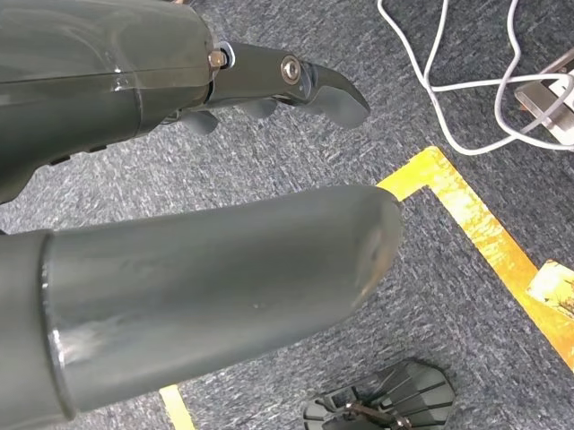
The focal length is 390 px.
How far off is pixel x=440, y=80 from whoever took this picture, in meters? Around 0.797 meters.
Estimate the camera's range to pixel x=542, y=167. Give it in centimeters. The camera is 71.9 centimeters from pixel x=542, y=167.
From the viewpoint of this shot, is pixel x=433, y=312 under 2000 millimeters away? Yes.
